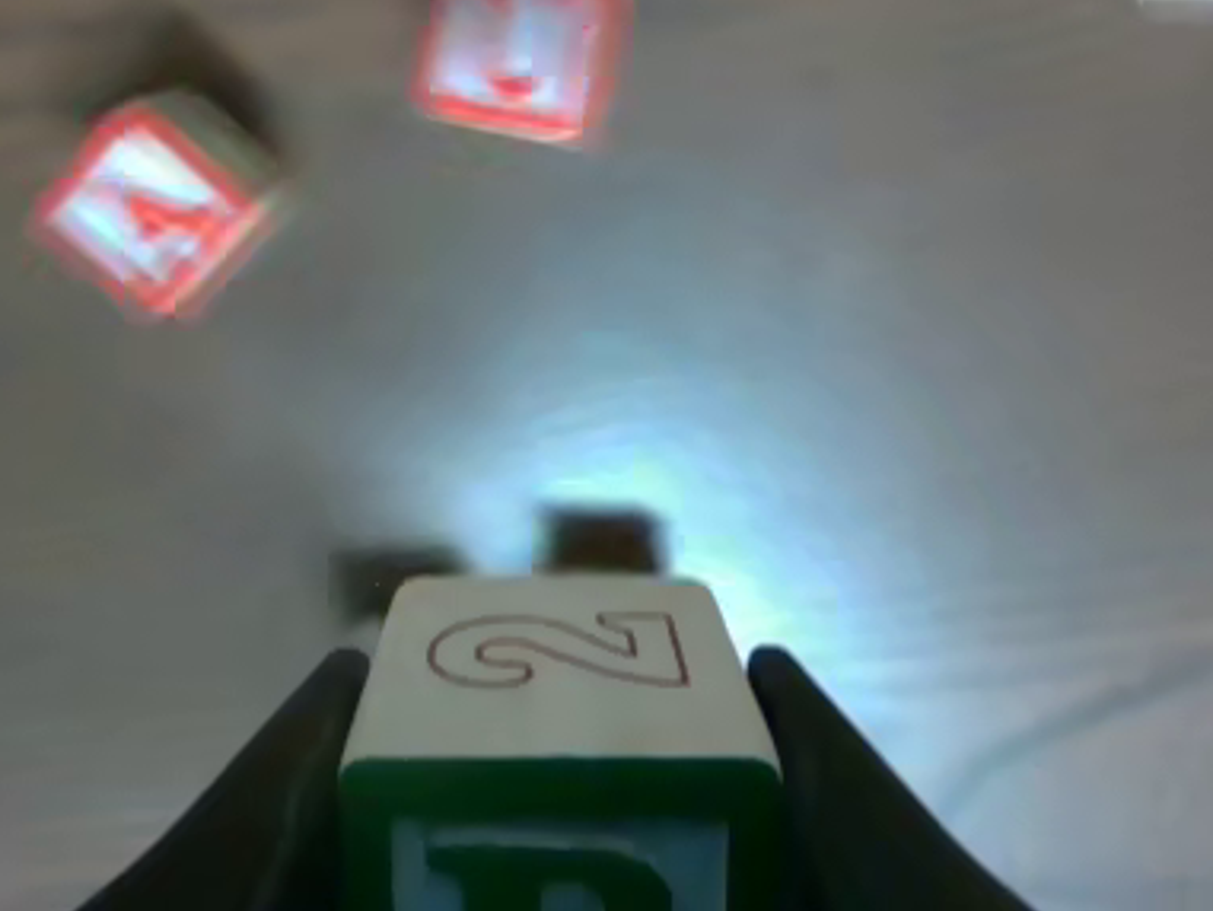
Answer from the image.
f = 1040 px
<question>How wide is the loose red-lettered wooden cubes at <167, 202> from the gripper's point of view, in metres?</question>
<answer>about 0.035 meters</answer>
